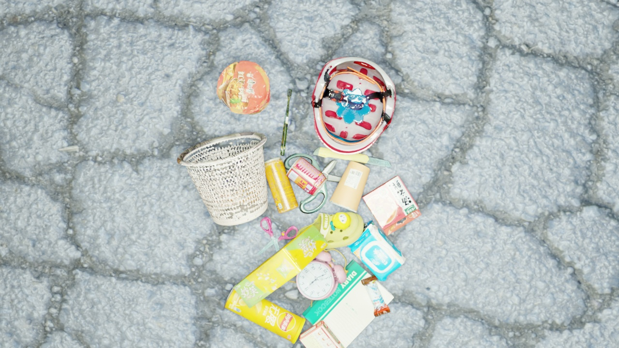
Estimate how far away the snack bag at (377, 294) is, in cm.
117.9
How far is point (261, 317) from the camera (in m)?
1.156
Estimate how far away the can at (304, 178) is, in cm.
117.2
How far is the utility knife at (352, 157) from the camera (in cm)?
120.3
